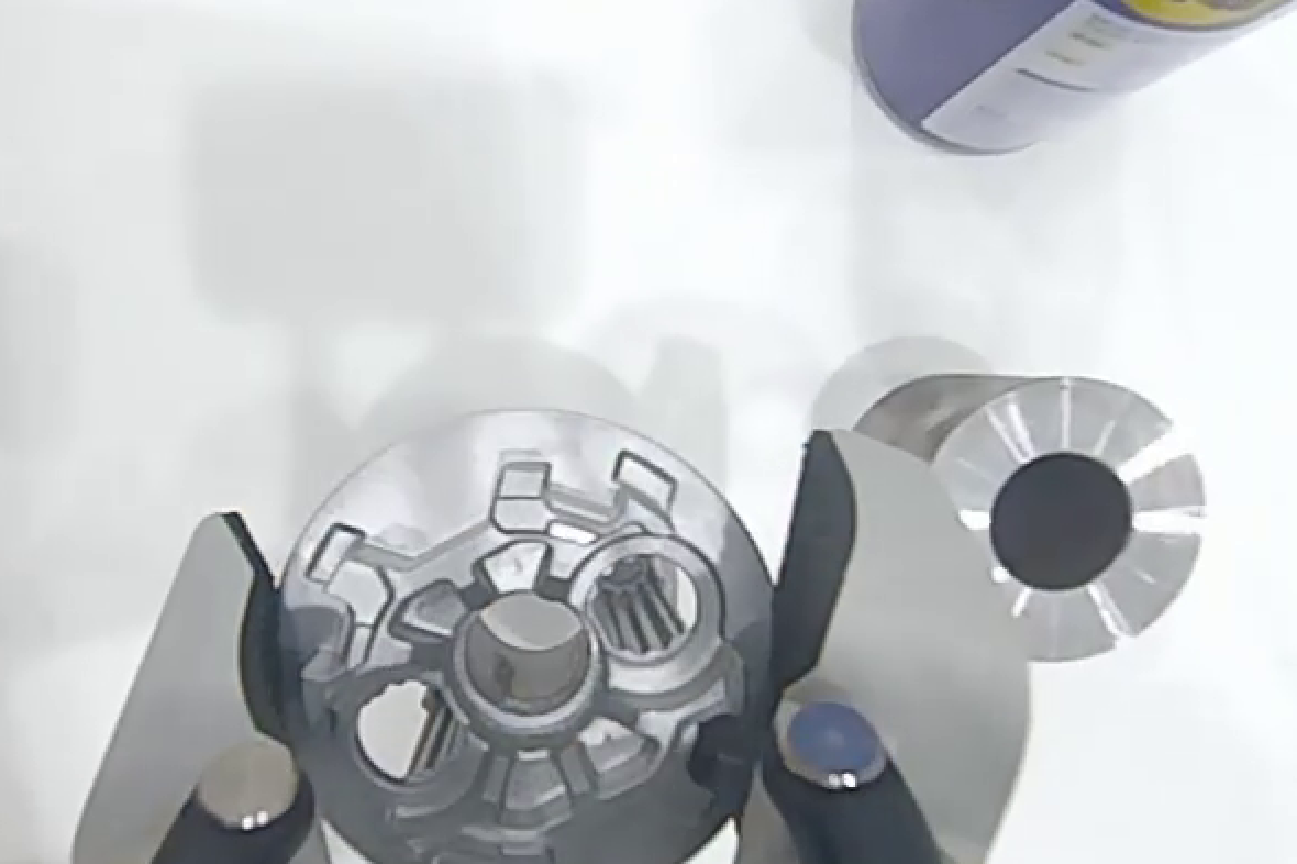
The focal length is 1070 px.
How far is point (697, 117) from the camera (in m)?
0.18
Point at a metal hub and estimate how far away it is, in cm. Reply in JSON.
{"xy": [519, 612], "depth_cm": 10.5}
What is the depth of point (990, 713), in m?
0.09
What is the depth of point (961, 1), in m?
0.13
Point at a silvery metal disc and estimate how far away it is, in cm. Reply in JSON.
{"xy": [1087, 497], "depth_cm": 14.0}
